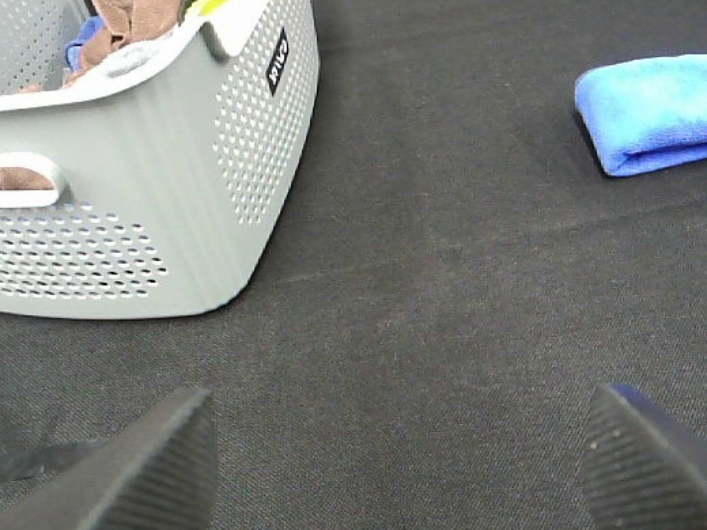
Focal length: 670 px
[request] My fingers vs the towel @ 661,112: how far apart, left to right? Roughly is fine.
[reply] Maybe 196 mm right.
